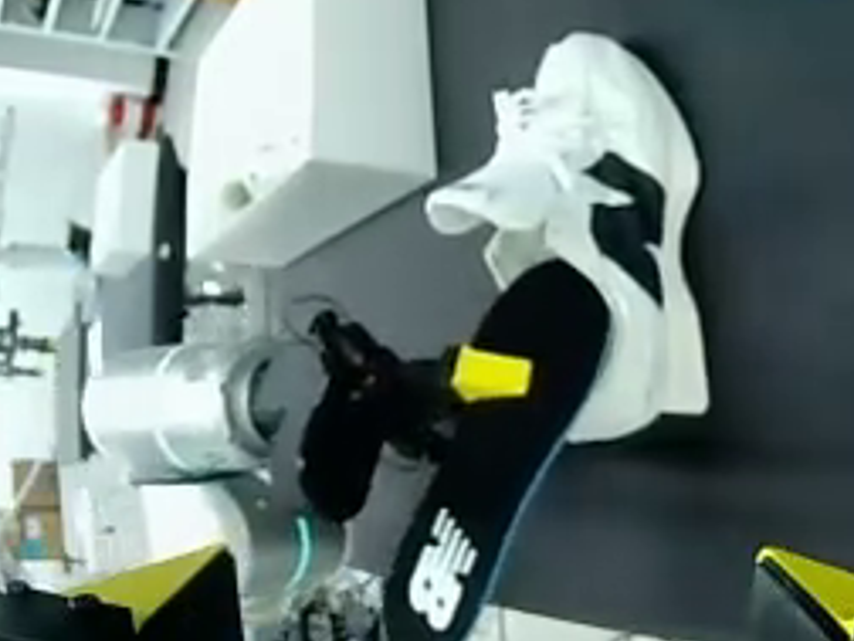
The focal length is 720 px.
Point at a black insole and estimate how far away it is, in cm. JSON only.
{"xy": [550, 313], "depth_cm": 42.3}
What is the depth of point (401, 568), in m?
0.36
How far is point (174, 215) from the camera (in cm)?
170.7
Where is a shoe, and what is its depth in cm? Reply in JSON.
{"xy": [587, 184], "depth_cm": 44.1}
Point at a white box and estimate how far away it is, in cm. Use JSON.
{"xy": [310, 86], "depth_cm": 61.3}
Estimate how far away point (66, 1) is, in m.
4.04
